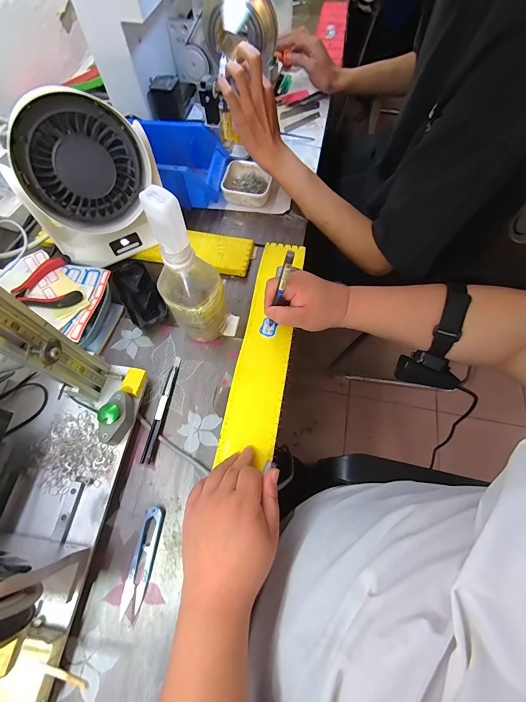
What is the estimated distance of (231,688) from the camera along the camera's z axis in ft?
0.721

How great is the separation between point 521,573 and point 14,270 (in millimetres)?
630

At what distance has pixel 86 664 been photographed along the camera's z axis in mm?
301

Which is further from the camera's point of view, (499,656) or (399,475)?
(399,475)

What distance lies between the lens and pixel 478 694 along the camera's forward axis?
179 millimetres

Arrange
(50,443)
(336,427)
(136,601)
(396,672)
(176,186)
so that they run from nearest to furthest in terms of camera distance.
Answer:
1. (396,672)
2. (136,601)
3. (50,443)
4. (176,186)
5. (336,427)

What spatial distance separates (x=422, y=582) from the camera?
228 millimetres

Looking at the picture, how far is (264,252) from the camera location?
1.605 ft

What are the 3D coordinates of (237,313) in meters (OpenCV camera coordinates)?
(-0.038, -0.056, 0.453)

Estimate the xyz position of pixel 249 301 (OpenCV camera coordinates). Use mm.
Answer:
(-20, -73, 456)

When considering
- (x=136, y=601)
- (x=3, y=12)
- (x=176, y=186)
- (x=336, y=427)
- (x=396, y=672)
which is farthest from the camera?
(x=336, y=427)

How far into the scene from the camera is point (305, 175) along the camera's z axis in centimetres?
49.4

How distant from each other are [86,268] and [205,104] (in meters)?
0.333

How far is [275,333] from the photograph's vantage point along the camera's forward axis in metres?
0.425

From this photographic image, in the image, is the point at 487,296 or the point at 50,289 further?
the point at 50,289

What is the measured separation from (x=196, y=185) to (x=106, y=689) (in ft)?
2.031

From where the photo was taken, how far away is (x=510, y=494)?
0.714 ft

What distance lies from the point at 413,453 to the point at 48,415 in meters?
0.983

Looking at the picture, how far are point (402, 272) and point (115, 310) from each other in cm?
45.4

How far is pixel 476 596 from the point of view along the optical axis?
0.658ft

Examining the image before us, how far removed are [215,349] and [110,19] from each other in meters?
0.476

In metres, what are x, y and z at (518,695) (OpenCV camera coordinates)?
(0.141, 0.189, 0.170)

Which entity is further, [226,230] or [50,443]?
[226,230]
